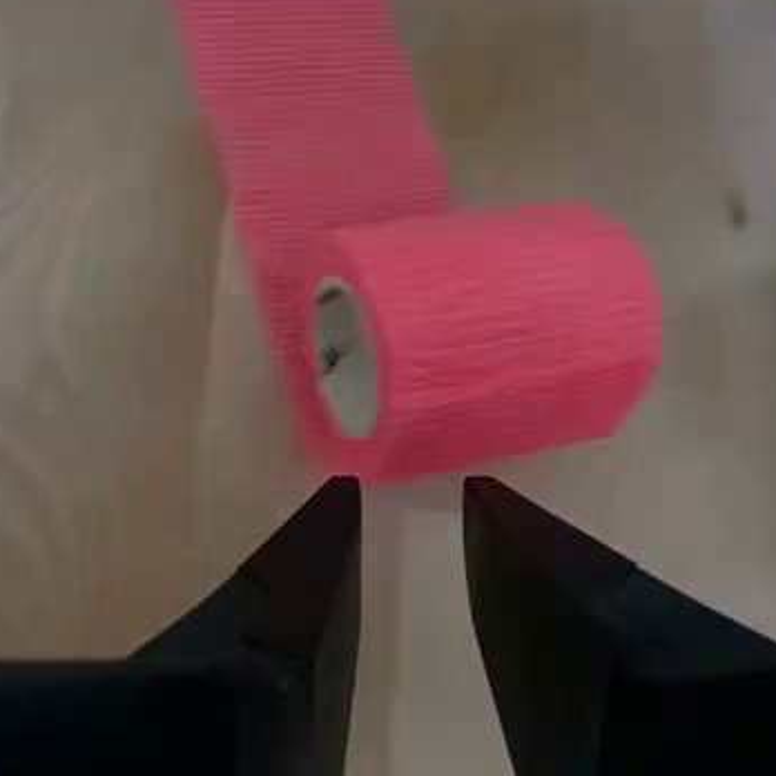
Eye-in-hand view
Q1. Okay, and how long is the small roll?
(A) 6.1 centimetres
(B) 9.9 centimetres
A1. A

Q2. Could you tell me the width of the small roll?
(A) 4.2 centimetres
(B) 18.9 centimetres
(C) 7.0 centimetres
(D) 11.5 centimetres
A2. A

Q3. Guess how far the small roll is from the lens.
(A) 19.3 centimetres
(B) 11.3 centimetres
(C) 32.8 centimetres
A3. B

